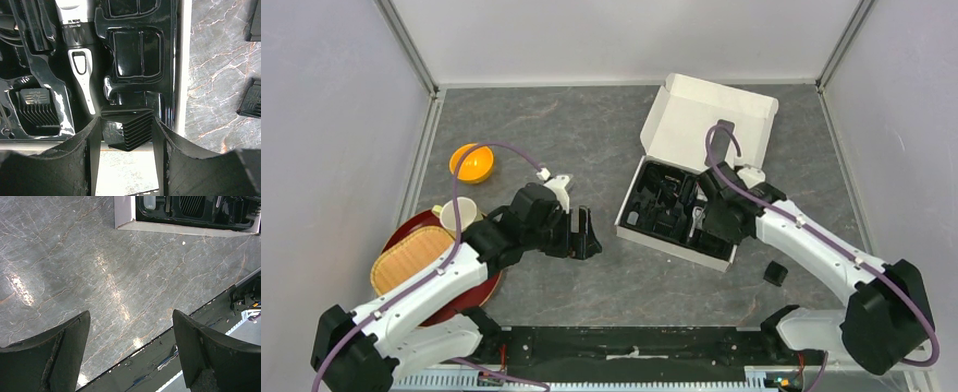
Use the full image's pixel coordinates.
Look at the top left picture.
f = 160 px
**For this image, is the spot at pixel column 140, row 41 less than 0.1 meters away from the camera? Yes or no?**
no

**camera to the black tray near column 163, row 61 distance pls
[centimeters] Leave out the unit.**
15.1

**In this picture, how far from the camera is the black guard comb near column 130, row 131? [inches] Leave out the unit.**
5.5

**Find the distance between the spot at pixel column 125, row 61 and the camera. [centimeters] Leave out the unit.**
16.1

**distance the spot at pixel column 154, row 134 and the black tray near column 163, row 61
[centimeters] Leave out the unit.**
7.0

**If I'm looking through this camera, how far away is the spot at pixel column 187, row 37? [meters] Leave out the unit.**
0.131

